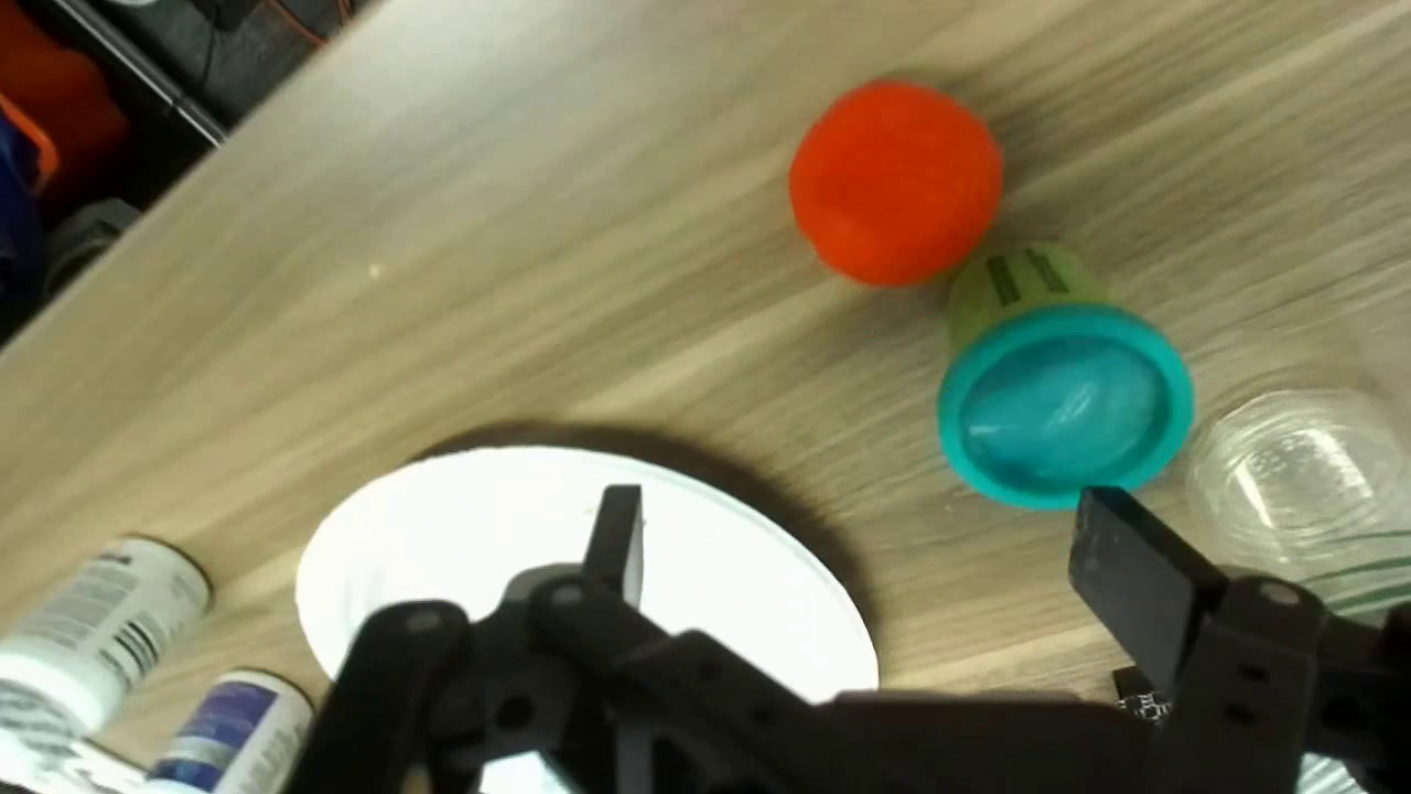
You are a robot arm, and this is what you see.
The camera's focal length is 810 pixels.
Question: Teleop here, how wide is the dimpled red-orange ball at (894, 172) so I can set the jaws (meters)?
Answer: 0.044

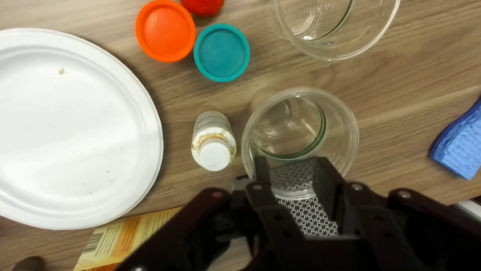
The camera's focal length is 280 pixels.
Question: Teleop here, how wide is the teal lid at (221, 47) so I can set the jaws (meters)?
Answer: 0.051

